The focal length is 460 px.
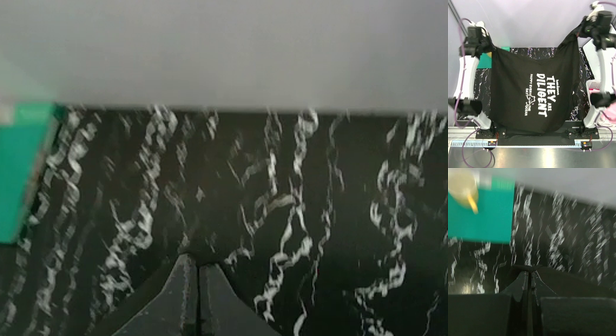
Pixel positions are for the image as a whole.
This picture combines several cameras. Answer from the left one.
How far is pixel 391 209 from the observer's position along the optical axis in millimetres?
548

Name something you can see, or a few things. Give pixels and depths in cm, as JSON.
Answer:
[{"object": "marbled tabletop", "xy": [353, 214], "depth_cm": 55.8}]

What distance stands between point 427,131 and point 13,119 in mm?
634

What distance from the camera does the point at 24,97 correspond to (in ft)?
2.50

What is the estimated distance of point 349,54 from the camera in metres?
0.51

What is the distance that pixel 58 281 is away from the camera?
2.084ft

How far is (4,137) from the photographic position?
30.03 inches

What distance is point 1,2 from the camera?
1.748ft

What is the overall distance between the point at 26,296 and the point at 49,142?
247mm

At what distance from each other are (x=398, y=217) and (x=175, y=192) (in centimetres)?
28.8

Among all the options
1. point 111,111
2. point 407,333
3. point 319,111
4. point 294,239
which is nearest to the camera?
point 407,333

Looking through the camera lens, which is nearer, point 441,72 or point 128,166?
point 441,72

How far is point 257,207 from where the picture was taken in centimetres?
59.7

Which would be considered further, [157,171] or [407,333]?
[157,171]

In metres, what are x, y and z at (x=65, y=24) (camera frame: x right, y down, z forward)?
(-0.189, -0.170, 0.553)

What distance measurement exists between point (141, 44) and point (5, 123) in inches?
13.75

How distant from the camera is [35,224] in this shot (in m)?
0.69

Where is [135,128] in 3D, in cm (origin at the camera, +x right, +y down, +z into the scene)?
(-13.4, -5.8, 70.5)
